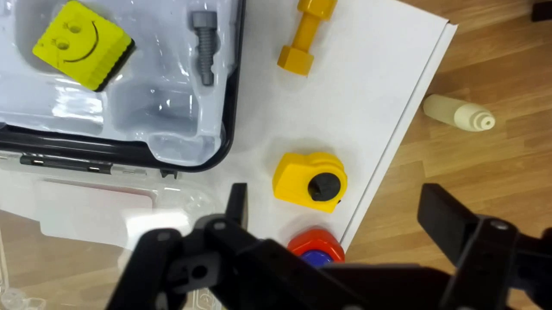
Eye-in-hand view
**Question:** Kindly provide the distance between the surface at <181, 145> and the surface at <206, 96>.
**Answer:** ~0.050m.

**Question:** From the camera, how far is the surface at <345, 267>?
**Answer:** ~0.098m.

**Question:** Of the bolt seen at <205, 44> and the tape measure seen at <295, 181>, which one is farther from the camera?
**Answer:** The tape measure.

